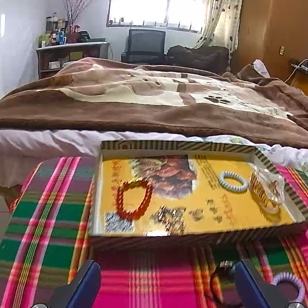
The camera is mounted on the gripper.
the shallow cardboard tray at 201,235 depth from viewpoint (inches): 9.7
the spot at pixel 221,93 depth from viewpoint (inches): 50.1
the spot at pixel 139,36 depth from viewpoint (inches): 95.5
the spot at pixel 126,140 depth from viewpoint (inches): 17.0
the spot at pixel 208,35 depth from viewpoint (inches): 96.2
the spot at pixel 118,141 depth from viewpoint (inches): 16.9
